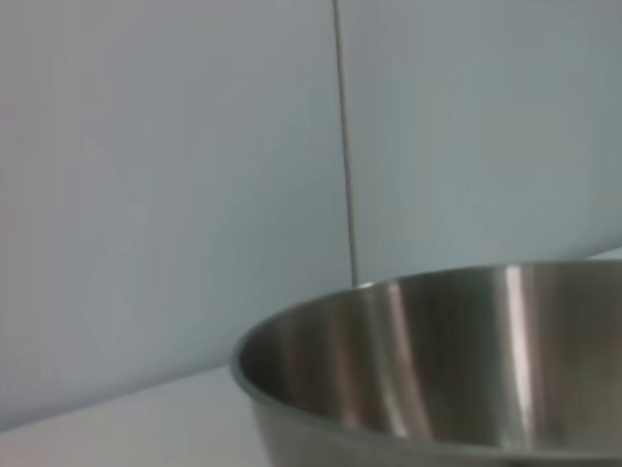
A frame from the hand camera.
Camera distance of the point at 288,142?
65.4 cm
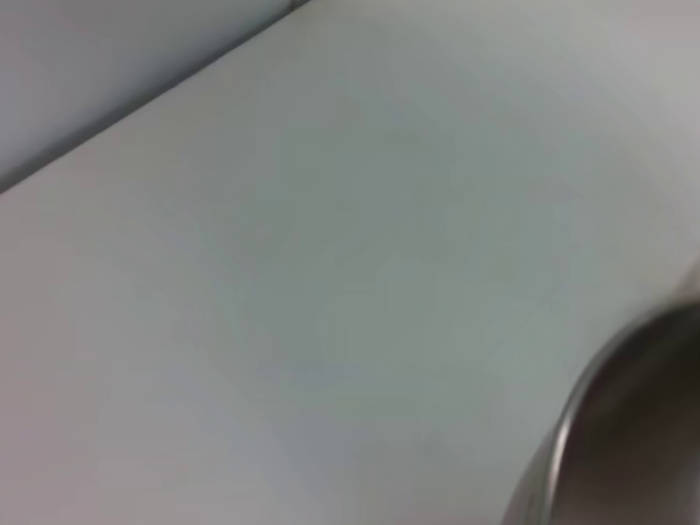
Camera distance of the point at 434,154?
41.7 cm
